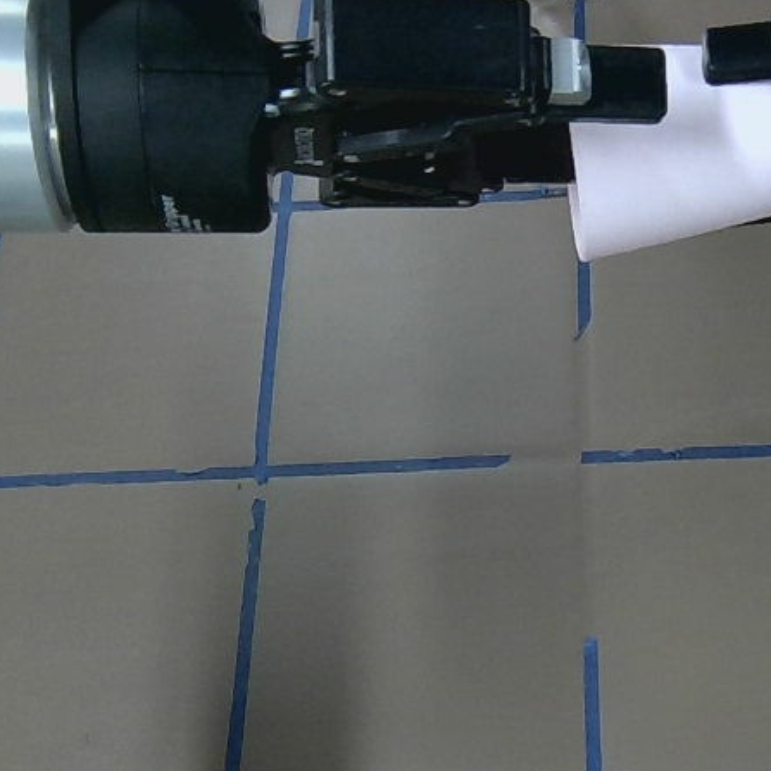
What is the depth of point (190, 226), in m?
0.376
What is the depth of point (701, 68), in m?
0.409
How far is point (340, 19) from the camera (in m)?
0.320
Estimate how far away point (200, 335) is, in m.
0.948
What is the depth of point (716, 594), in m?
0.835
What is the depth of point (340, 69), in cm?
32.1
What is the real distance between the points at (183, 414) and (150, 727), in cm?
23.8
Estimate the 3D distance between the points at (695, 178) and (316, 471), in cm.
54.3
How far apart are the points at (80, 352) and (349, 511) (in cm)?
26.6
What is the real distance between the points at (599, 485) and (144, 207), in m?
0.541
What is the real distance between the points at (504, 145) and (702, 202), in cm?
7.2
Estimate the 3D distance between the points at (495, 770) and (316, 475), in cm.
25.9
